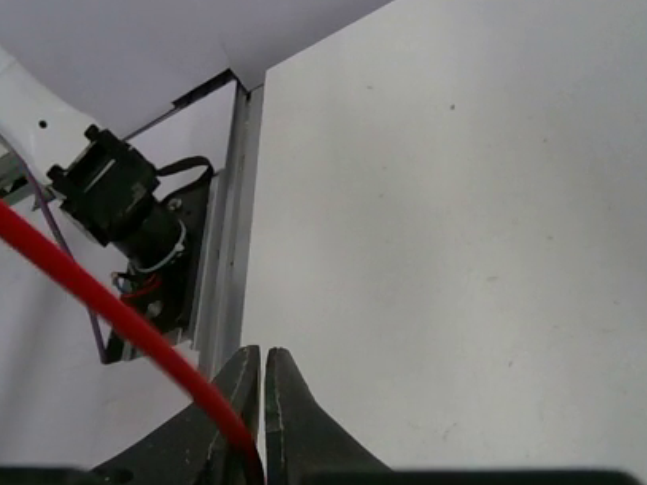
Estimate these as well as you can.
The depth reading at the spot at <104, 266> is 69.4 centimeters.
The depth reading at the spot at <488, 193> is 46.9 centimeters.
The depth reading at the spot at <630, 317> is 35.1 centimeters.
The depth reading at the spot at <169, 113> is 87.7 centimeters.
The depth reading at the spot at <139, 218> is 56.9 centimeters.
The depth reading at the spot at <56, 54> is 81.4 centimeters.
